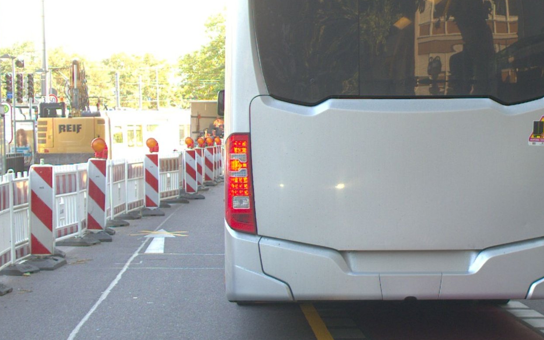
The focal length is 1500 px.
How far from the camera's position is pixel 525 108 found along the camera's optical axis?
32.5ft

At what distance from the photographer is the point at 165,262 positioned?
702 inches

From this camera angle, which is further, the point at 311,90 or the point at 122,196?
the point at 122,196

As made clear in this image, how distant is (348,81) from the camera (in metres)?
9.82

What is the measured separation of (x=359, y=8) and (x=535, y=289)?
218 cm

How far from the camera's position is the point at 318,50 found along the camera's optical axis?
32.2ft

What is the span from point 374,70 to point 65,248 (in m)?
8.02

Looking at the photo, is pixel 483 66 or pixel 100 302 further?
pixel 100 302

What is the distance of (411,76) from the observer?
9.80 meters

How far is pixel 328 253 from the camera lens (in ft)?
32.3

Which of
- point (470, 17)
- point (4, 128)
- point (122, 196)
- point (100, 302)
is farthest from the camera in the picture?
point (4, 128)

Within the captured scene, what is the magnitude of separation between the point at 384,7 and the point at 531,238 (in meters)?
1.80

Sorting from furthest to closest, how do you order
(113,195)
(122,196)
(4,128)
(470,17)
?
1. (4,128)
2. (122,196)
3. (113,195)
4. (470,17)

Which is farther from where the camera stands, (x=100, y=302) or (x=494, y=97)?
(x=100, y=302)

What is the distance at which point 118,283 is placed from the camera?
15589 millimetres

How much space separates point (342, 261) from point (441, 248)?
2.17ft

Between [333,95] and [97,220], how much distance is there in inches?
471

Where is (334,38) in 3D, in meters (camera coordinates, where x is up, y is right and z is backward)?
(0.86, 0.41, -9.80)

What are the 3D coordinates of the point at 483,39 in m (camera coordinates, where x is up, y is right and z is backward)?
(0.85, 1.40, -9.85)

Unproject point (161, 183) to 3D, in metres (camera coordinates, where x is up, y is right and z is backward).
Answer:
(-0.26, -2.12, -28.76)

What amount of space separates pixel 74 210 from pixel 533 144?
431 inches

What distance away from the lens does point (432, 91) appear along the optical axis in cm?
978

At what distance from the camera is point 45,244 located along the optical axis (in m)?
17.4
